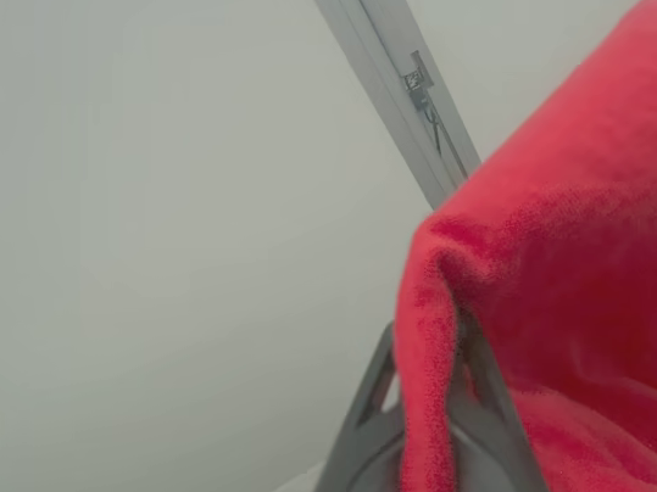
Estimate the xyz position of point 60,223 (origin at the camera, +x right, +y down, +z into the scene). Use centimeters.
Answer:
(-23.4, -1.8, 57.7)

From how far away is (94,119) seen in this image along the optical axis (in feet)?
1.785

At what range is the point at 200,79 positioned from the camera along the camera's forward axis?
53.5cm

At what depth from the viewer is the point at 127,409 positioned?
25.64 inches

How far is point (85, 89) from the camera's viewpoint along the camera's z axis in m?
0.535

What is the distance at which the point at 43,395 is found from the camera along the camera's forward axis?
2.104 feet

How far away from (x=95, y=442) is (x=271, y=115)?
39.3 centimetres

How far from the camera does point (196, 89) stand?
1.762 ft

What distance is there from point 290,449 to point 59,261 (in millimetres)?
307

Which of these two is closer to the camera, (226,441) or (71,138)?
(71,138)

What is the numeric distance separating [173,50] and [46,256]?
22.0cm

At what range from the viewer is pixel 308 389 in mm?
653

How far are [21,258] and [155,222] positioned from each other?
0.122 m

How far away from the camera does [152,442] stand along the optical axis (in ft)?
2.192

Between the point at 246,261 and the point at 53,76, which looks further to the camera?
the point at 246,261

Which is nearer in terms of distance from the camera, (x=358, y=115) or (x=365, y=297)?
(x=358, y=115)

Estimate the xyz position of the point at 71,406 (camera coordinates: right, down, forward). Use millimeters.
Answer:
(-257, 164, 647)

